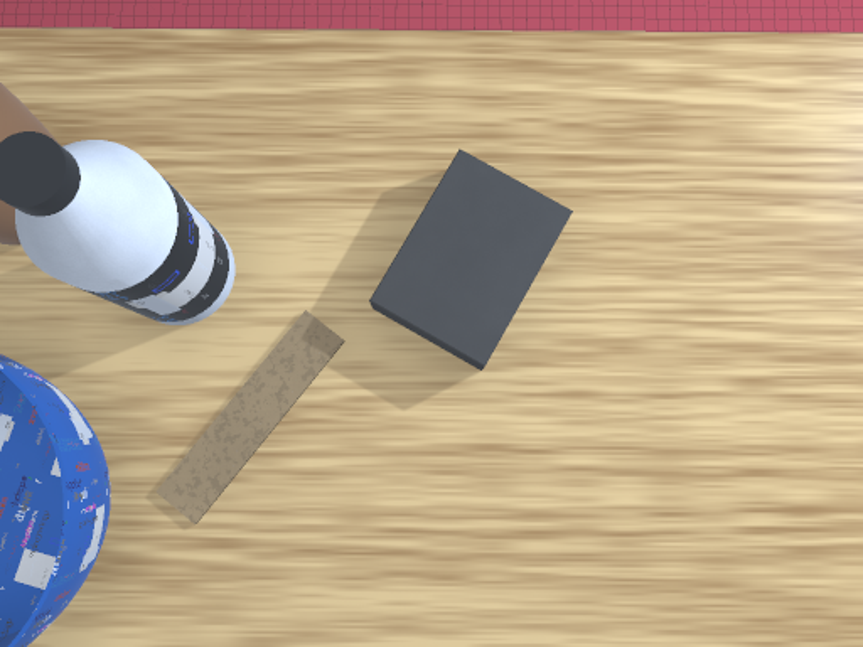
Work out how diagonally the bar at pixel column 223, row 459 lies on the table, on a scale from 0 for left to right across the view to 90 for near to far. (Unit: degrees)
52
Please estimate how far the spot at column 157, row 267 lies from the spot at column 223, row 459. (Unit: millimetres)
143
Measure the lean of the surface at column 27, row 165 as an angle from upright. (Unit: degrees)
90
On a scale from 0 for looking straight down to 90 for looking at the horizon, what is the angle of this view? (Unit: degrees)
8
